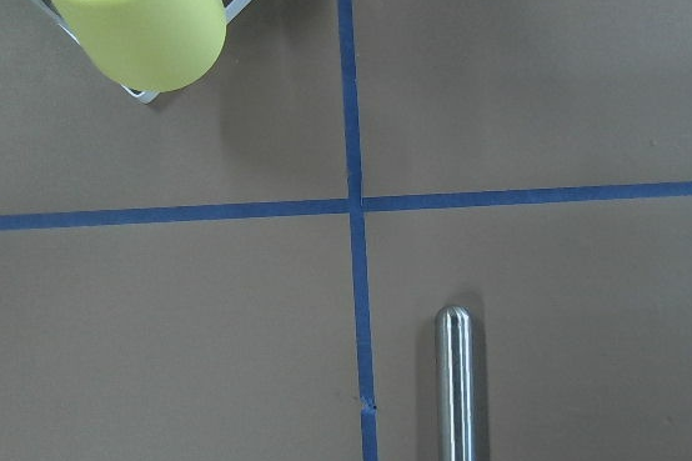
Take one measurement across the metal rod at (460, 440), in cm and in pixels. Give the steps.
Physical span ≈ 2.2 cm
Edge pixels: (439, 441), (473, 440)
Span in pixels = √((473 - 439)² + (441 - 440)²) = 34 px
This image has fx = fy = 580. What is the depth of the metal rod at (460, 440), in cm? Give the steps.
Depth = focal length × physical span / span in pixels = 580 × 2.2 / 34 = 37.5 cm
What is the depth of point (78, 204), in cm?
38.3
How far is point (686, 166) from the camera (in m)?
0.401
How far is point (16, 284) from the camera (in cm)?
38.2
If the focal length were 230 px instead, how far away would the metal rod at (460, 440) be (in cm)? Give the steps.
Depth = focal length × physical span / span in pixels = 230 × 2.2 / 34 = 14.9 cm
